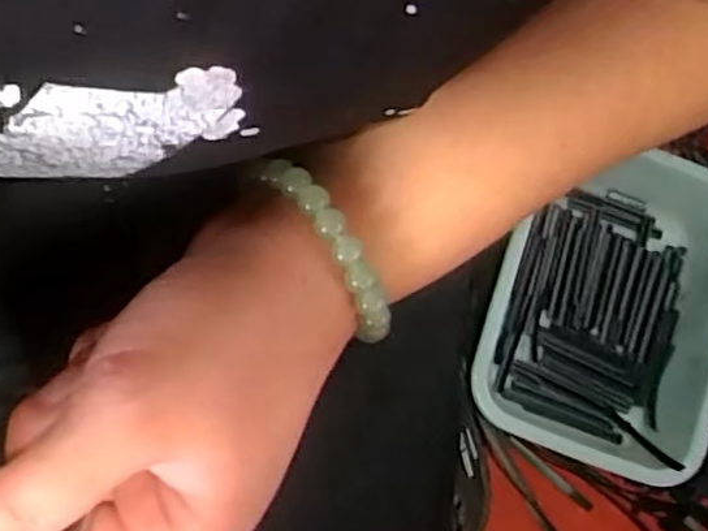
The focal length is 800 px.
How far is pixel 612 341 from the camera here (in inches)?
28.63

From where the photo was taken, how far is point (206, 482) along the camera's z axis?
19.1cm

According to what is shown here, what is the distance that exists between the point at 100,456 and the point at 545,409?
1.925 feet

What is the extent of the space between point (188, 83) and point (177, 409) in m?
0.07

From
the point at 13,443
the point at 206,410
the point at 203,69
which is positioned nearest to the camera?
the point at 203,69

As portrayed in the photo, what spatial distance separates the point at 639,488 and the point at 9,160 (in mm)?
665

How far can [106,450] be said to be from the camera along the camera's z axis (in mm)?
172

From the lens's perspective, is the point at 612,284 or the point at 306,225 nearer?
the point at 306,225

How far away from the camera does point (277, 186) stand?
20.6 centimetres

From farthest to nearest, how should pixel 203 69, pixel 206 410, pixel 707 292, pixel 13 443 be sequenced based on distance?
pixel 707 292
pixel 13 443
pixel 206 410
pixel 203 69

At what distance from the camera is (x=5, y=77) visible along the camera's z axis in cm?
13.3

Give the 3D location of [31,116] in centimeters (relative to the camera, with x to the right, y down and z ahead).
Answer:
(-5.7, -2.6, 14.2)

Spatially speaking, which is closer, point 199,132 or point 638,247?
point 199,132

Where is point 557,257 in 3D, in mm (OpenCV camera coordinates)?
(191, -8, 758)

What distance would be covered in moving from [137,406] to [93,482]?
0.02 metres

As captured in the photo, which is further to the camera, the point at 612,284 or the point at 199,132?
the point at 612,284

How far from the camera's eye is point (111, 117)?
0.15 m

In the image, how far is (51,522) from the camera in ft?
0.58

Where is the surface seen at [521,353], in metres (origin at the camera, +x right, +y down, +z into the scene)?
(0.153, 0.080, 0.736)

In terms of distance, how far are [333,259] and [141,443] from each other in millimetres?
62

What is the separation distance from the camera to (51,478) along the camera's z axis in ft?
0.57

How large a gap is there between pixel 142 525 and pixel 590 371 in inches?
22.75

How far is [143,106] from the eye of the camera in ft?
0.47
